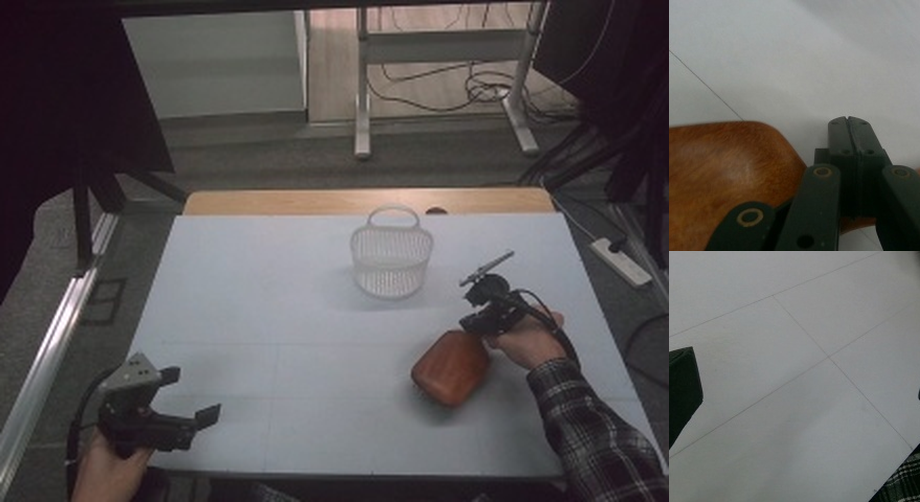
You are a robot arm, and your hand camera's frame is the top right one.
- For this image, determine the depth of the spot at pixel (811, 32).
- 0.130 m.
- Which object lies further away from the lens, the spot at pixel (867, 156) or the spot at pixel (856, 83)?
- The spot at pixel (856, 83).
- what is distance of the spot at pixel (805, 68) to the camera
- 0.128 m.
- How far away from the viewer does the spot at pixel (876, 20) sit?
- 0.125 m.
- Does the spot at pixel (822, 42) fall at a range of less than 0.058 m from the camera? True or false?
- False.
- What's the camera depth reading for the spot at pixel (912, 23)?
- 0.121 m.
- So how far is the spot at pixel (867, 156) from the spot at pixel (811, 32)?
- 0.087 m.
